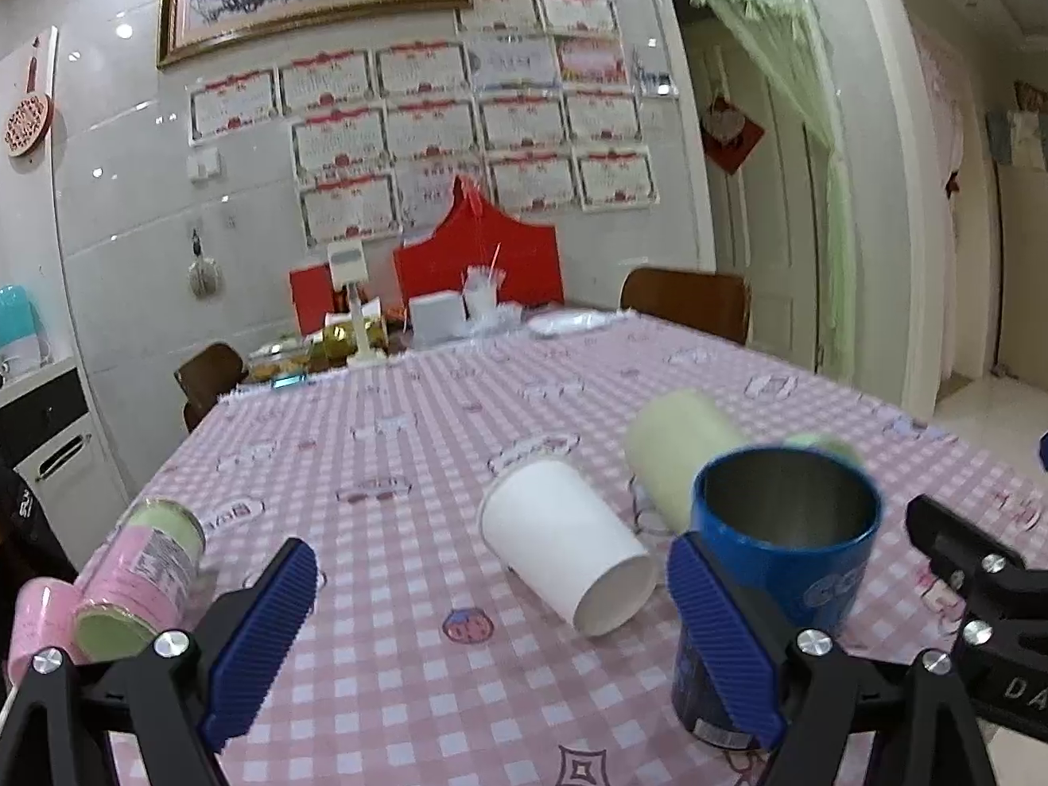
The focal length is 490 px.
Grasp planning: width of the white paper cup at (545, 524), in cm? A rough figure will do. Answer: 6cm
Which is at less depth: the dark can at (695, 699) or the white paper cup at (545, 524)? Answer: The dark can
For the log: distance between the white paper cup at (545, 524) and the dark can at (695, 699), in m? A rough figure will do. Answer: 0.11m
